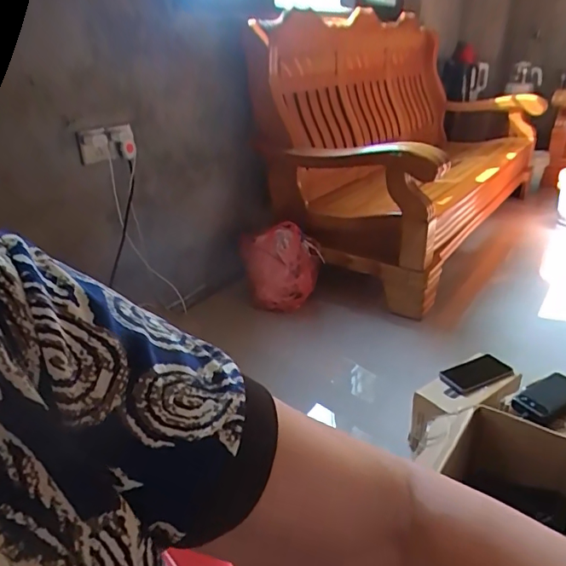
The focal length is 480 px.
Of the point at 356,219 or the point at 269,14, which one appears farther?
the point at 356,219

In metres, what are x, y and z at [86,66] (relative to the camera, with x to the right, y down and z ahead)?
(-0.508, -0.561, 1.243)

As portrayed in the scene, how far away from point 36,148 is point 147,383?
47.76 inches

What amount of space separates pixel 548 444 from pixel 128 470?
87.0cm

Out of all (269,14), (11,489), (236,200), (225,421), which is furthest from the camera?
(236,200)

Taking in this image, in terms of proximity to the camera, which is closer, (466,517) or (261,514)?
(261,514)

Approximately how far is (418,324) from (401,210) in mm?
394

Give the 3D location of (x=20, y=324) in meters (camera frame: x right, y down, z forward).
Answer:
(-0.094, 0.015, 0.171)

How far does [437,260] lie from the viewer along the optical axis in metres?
1.734

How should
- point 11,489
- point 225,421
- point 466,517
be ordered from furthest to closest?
1. point 466,517
2. point 225,421
3. point 11,489

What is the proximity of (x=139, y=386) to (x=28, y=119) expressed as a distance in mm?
1202

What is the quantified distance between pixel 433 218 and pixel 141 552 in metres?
1.566

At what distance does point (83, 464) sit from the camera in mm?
177

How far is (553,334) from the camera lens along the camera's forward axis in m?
1.552

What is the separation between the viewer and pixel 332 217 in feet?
6.114

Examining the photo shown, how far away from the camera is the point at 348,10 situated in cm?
173.4

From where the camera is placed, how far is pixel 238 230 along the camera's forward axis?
5.714 ft

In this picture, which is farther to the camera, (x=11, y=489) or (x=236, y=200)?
(x=236, y=200)

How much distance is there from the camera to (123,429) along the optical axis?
7.35 inches

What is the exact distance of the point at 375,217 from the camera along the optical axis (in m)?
1.726

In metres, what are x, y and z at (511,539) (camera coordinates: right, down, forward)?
(0.115, 0.128, 0.240)

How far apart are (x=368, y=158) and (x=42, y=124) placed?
0.980m

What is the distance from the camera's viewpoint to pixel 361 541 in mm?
239
